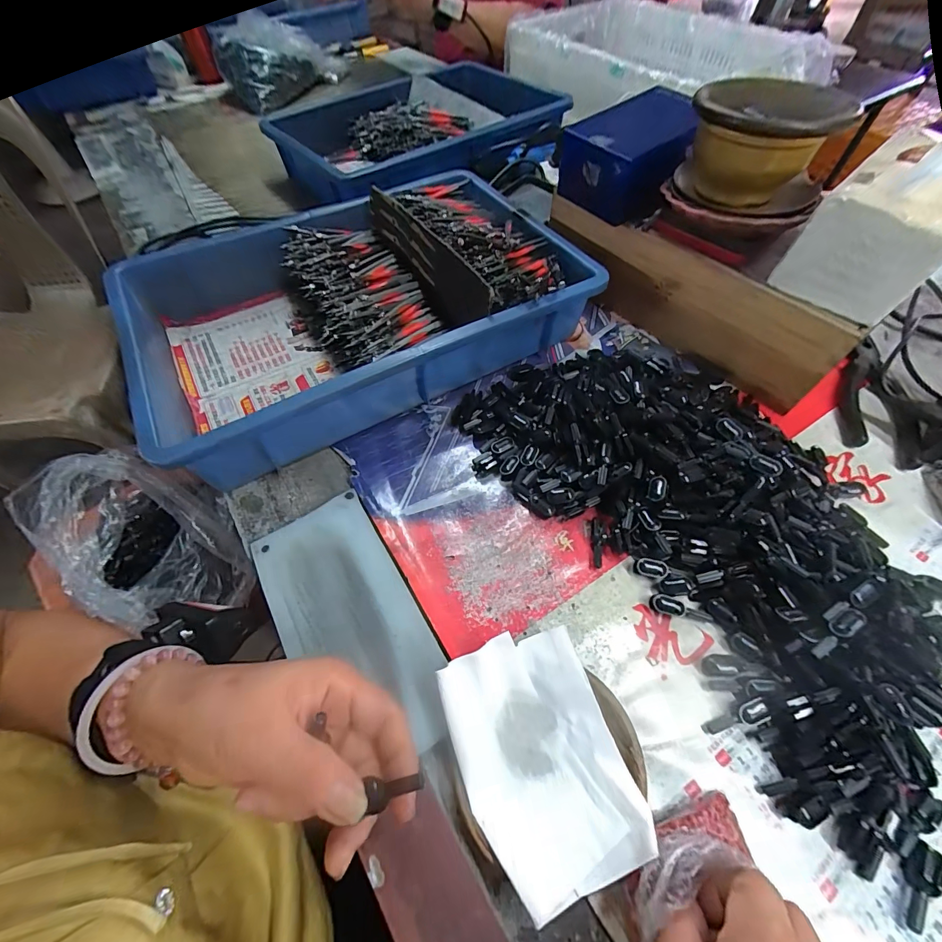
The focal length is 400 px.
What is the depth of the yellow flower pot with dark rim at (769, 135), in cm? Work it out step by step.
Endpoints: (696, 112), (863, 112)
Physical size ≈ 14.2 cm
Size in the image = 863 - 696 = 167 px
Depth = focal length × physical size / size in the image = 400 × 14.2 / 167 = 34.0 cm
